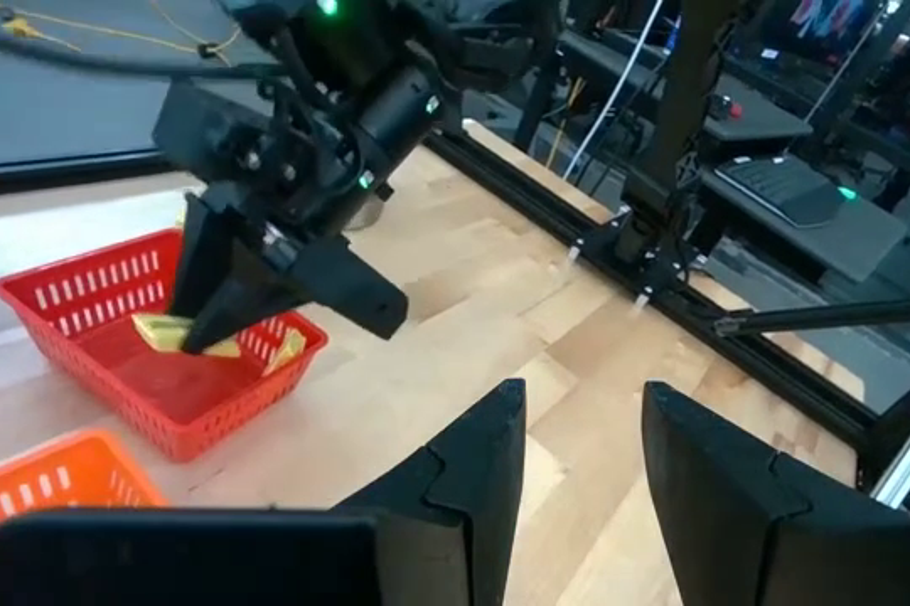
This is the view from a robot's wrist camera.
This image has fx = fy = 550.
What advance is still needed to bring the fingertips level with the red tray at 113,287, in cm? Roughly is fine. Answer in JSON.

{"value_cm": 26}

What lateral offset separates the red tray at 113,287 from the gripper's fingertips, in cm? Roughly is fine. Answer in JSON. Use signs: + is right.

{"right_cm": -30}

